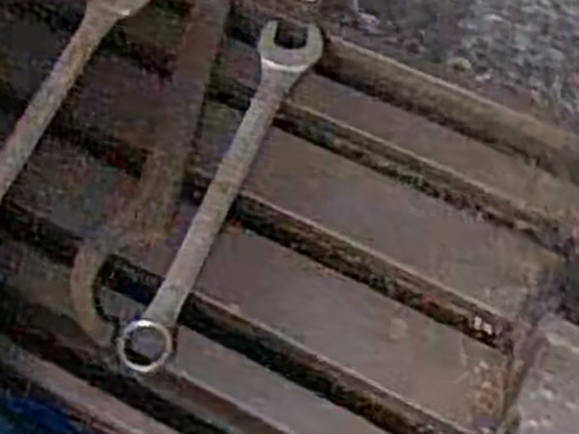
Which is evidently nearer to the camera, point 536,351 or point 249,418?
point 536,351

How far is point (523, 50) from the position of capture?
2.616 ft

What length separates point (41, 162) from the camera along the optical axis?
0.570m

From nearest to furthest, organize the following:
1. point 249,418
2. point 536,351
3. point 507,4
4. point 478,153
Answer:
point 536,351
point 249,418
point 478,153
point 507,4

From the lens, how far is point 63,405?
522mm

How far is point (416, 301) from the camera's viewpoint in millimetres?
538

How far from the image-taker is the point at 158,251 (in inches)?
21.65

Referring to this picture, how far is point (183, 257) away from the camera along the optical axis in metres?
0.548

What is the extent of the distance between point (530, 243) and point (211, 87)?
0.661ft

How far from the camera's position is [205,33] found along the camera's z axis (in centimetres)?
60.5

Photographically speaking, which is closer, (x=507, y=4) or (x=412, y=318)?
(x=412, y=318)

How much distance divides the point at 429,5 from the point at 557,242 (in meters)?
0.334

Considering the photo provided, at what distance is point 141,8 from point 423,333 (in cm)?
25.5

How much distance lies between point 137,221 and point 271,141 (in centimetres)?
8.9

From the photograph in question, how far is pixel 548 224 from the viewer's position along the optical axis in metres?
0.549

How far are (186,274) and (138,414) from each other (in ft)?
0.256

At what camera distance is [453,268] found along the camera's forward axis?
0.543 meters

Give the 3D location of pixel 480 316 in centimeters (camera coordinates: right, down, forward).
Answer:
(9.9, 5.1, 53.1)

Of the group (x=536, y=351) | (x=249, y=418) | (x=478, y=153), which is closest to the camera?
(x=536, y=351)

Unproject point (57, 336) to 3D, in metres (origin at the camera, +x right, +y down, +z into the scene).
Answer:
(-0.121, 0.062, 0.528)

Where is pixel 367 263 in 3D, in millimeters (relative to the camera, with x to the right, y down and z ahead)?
(42, 25, 548)

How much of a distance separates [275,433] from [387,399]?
0.059 meters

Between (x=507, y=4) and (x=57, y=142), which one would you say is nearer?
(x=57, y=142)
